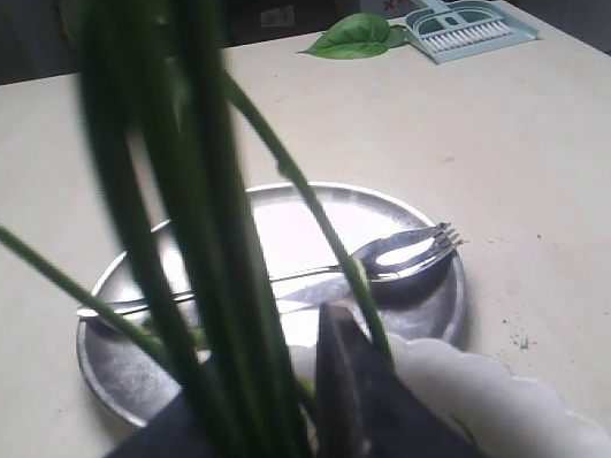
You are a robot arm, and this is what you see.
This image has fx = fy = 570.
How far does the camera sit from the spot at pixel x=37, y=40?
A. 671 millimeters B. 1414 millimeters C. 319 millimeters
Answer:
B
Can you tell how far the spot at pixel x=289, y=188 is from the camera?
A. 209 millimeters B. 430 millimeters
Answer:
B
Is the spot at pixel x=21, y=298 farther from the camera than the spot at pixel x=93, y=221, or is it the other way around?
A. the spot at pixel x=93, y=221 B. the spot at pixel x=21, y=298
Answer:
A
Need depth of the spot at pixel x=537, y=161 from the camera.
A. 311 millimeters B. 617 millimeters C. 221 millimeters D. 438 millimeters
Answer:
D
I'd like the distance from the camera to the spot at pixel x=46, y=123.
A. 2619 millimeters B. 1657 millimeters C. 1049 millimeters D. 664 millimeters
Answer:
D
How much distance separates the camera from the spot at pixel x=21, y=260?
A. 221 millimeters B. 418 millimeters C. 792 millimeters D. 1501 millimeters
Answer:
B
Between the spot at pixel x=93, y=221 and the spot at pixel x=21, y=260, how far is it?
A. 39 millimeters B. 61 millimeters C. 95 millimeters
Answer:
B
